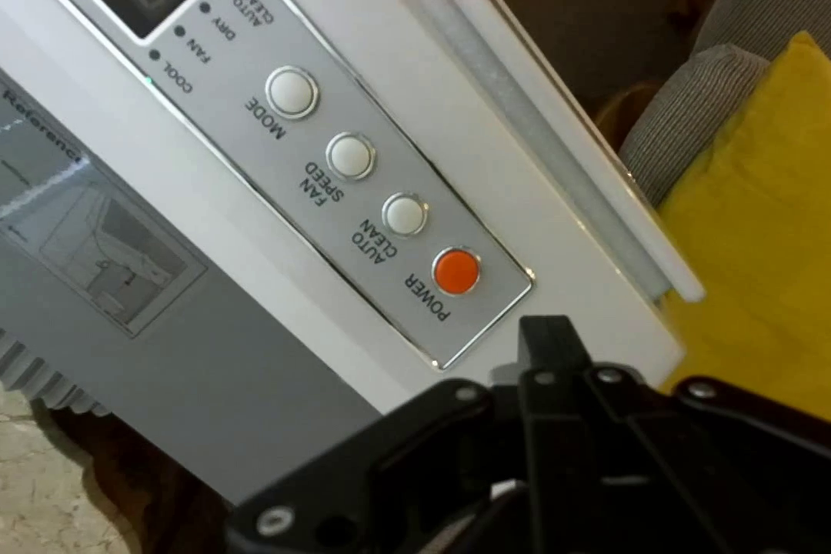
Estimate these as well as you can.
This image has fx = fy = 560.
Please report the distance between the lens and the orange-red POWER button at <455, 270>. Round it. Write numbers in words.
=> nineteen centimetres
